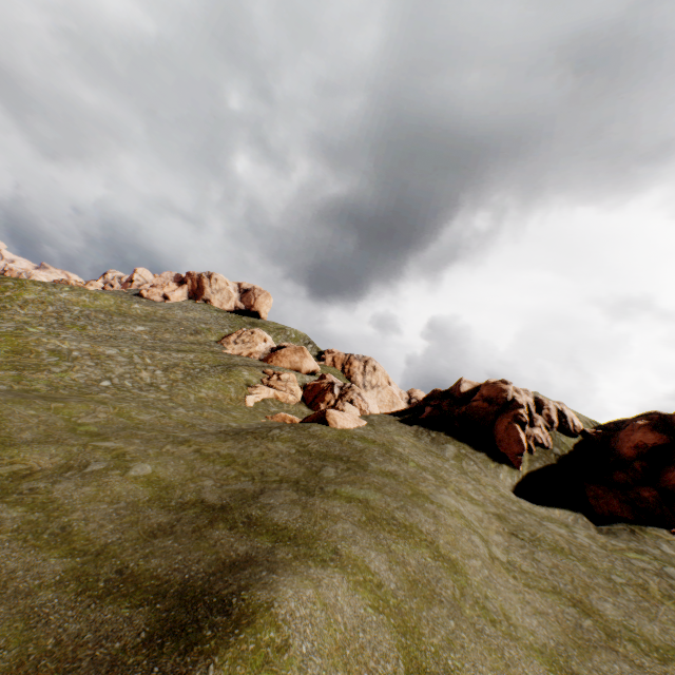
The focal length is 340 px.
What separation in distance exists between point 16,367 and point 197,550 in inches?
1133

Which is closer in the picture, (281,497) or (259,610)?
(259,610)

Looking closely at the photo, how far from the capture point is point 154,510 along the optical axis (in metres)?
10.4

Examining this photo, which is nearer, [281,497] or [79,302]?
[281,497]

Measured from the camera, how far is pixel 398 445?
749 inches

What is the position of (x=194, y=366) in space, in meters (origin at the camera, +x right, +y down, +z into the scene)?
(-17.36, 3.52, 41.00)

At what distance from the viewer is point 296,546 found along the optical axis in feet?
27.4

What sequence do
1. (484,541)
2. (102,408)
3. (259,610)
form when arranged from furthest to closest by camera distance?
(102,408)
(484,541)
(259,610)

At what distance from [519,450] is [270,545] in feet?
57.4

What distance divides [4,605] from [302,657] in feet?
17.8

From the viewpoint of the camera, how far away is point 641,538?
1553 cm

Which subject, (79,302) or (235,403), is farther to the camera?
(79,302)

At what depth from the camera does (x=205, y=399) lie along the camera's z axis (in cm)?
3300

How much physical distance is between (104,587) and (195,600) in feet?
6.84

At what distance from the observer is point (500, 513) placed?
48.4ft

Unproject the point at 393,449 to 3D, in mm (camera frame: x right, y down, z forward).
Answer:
(3020, 6011, 18062)

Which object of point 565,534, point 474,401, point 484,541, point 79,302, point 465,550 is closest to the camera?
point 465,550

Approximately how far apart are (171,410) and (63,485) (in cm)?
1476

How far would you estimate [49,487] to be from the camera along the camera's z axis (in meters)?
10.8

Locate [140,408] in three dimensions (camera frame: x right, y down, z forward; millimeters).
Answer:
(-13678, 4950, 23469)

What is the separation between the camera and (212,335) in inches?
2726

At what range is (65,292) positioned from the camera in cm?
6069

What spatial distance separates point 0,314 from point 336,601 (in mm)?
61729
